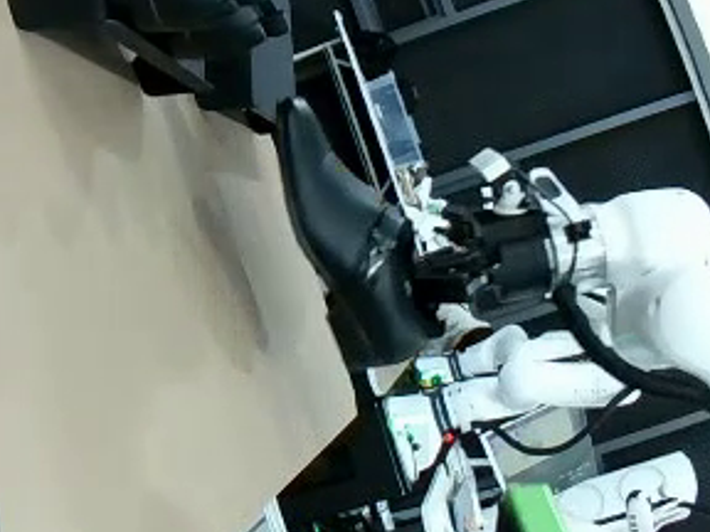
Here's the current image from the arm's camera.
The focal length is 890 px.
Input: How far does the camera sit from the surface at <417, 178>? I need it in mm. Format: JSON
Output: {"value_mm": 4742}
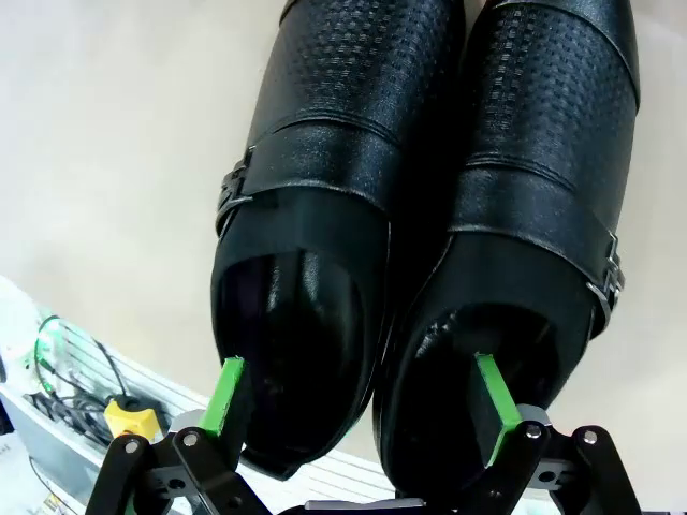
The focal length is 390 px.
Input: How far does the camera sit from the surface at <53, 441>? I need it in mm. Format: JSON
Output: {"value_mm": 616}
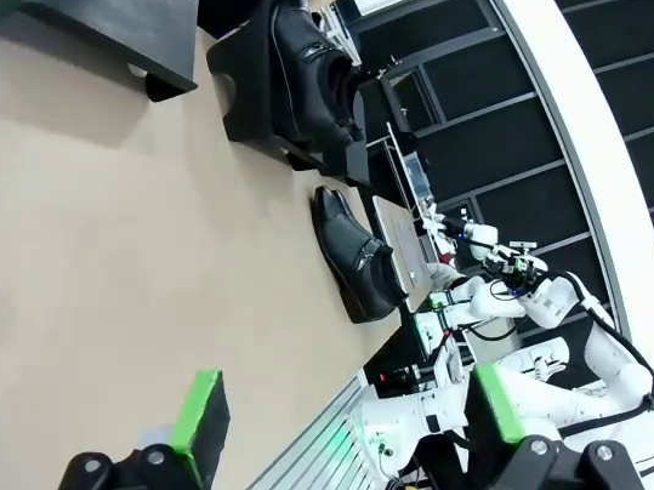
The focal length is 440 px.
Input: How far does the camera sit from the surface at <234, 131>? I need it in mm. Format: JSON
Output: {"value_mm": 588}
